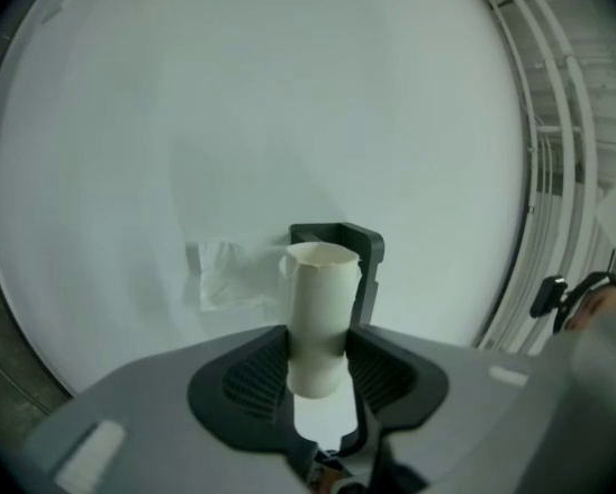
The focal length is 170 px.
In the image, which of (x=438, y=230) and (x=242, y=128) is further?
(x=438, y=230)

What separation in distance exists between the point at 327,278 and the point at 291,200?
0.18 m

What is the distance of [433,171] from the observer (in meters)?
0.28

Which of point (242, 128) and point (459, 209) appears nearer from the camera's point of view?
point (242, 128)

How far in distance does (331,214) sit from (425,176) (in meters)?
0.21

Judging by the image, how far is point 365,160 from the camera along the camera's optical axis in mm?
241

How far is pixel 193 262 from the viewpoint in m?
0.22

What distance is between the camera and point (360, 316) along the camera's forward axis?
0.689 ft

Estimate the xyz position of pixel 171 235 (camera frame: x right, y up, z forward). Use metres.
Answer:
(-0.193, 0.015, 0.204)

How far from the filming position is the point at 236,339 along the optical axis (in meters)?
0.07

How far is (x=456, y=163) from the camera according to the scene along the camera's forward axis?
11.40 inches

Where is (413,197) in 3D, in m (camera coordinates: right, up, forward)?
(0.198, 0.093, 0.281)

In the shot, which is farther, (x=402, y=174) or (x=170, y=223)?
(x=402, y=174)

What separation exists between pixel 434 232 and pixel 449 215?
0.07m

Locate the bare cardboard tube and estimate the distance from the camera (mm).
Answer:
(324,314), 83 mm

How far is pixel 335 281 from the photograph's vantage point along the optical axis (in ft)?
0.26

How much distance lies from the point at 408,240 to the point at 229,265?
32.2cm

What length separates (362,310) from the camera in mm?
206
